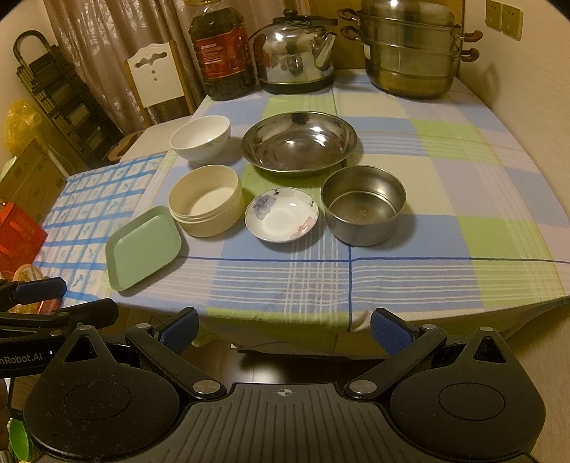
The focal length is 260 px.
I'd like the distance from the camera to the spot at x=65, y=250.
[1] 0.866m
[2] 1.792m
[1]
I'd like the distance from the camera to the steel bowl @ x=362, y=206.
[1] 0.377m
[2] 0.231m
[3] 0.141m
[1]
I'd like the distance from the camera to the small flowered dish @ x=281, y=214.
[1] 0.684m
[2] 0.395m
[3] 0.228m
[2]
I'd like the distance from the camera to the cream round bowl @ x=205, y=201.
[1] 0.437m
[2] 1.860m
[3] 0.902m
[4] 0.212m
[1]
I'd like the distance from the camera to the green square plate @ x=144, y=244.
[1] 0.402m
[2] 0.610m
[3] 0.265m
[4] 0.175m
[1]
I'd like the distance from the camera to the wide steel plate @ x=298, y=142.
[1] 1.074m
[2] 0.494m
[2]
